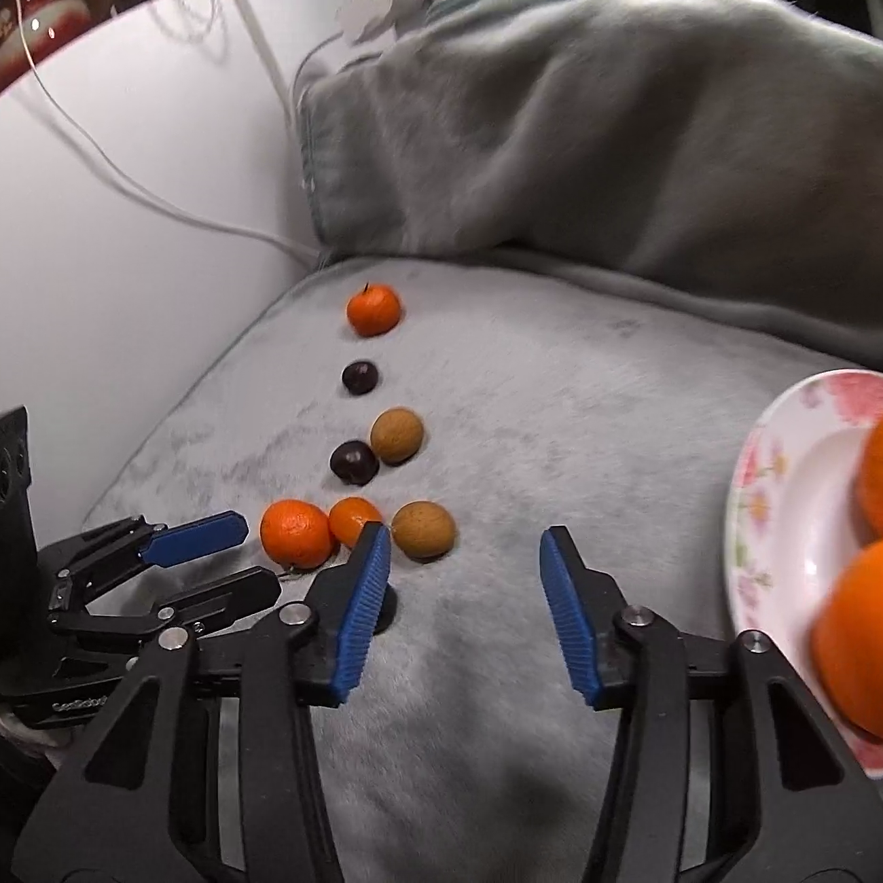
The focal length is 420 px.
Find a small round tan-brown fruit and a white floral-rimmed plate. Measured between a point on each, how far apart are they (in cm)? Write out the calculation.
Small round tan-brown fruit: at (425, 532), depth ≈ 17.2 cm
White floral-rimmed plate: at (795, 526), depth ≈ 12.7 cm
Difference across the image ≈ 15.2 cm
Depth difference = 17.2 − 12.7 = 4.5 cm
Straight-line distance = √(difference across the image² + depth difference²) = √(15.2² + 4.5²) = 15.9 cm
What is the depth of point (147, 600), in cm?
20.1
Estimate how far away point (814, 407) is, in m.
0.138
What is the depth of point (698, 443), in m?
0.175
